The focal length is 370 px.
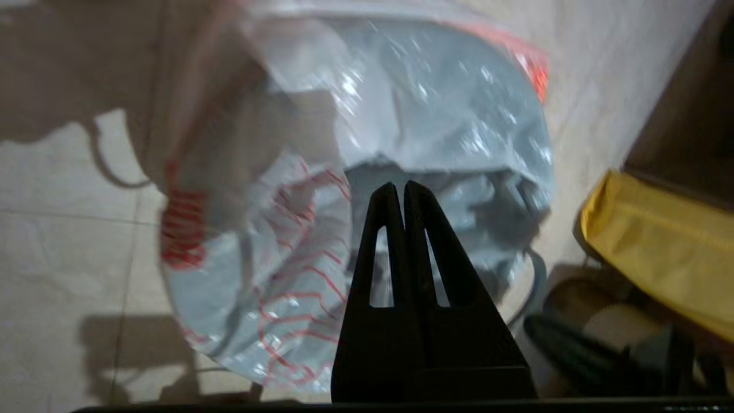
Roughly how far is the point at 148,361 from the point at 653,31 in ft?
3.08

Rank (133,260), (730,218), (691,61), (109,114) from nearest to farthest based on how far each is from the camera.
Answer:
(109,114) → (133,260) → (730,218) → (691,61)

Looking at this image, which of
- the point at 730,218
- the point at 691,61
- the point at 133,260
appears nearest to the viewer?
the point at 133,260

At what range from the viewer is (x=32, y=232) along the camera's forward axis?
0.40 metres

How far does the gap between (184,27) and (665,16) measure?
73.0cm

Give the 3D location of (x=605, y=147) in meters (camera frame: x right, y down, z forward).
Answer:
(0.446, -0.120, 0.688)

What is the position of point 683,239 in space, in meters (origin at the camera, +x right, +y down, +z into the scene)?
(0.529, 0.046, 0.616)

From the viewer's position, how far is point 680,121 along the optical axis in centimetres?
74.2

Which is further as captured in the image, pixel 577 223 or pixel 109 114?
pixel 577 223

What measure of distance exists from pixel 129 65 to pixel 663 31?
31.29 inches

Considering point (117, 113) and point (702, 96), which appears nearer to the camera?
point (117, 113)

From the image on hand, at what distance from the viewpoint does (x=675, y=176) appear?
714 millimetres

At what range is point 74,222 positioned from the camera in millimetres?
409

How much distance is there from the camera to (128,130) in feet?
1.28

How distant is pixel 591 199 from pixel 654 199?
0.10 metres

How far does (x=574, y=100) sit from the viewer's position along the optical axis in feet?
2.00

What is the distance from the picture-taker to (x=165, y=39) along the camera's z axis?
37.0 centimetres

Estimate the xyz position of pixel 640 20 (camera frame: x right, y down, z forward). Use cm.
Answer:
(44.2, -30.8, 59.4)

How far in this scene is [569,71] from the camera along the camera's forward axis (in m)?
0.58

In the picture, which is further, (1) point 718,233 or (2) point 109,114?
(1) point 718,233

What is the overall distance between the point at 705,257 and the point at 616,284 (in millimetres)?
295

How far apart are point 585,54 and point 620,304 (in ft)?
1.63

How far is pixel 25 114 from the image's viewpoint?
353mm
